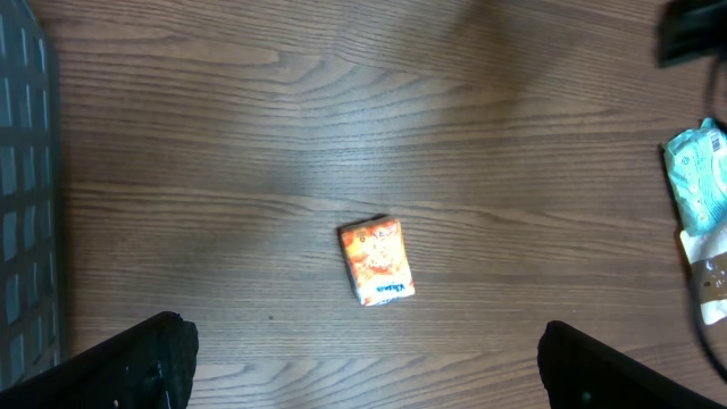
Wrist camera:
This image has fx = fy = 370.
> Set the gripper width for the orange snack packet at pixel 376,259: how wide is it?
5 centimetres
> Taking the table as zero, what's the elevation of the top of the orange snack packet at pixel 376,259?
3 centimetres
